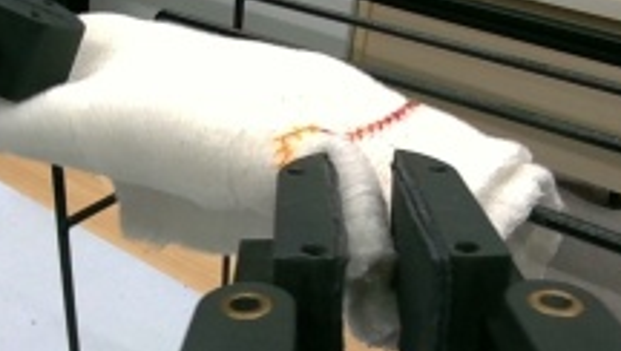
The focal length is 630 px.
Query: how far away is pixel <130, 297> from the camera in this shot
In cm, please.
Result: 47.8 centimeters
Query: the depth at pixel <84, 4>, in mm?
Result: 1675 millimeters
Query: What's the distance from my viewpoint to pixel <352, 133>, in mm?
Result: 107 millimeters
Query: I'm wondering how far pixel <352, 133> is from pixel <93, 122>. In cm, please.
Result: 6.1 centimeters
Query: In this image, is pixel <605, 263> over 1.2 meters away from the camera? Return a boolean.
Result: true
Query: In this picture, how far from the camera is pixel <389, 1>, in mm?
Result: 1065 millimeters
